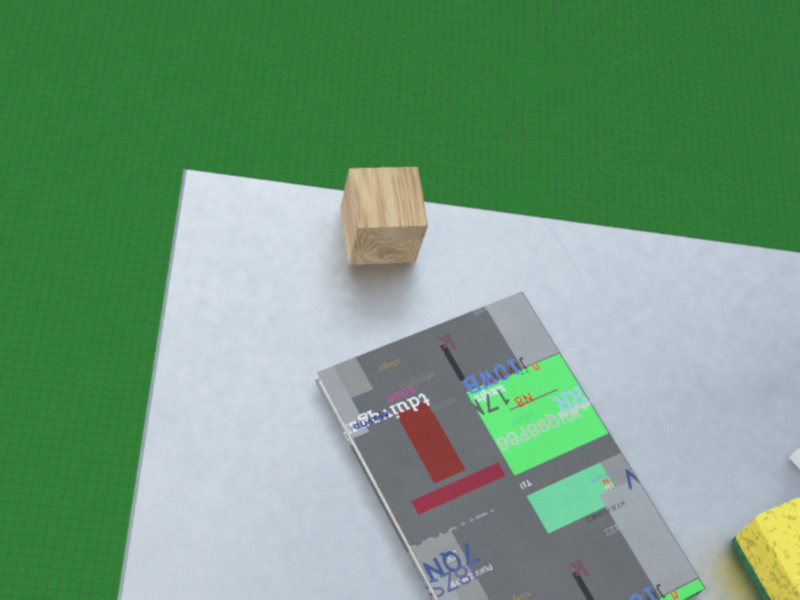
farther target (the book at 502,466, point 133,288) - Point 133,288.
lens-to-block at 383,215 distance - 0.775 m.
farther from camera (point 557,510 vs point 592,11) - Point 592,11.
estimated 3D distance, the block at 383,215 to the book at 502,466 - 0.153 m.
point 469,367 observed depth - 0.770 m.
